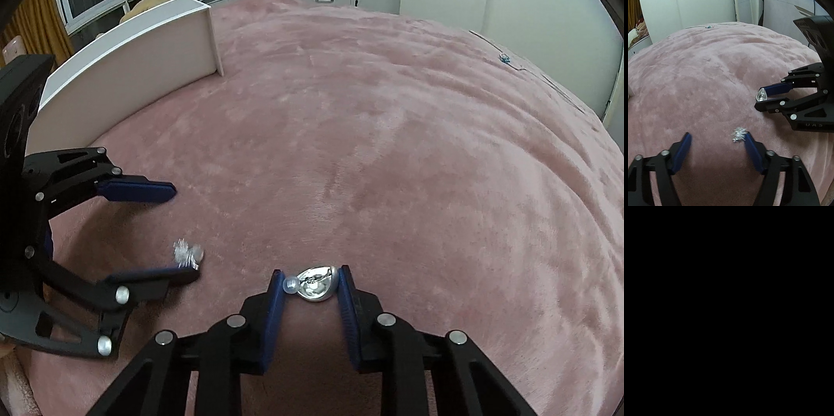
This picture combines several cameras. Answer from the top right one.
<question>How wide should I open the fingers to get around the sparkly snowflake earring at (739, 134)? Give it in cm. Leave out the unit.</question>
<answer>1.8</answer>
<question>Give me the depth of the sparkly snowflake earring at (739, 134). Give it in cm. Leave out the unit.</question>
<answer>11.5</answer>
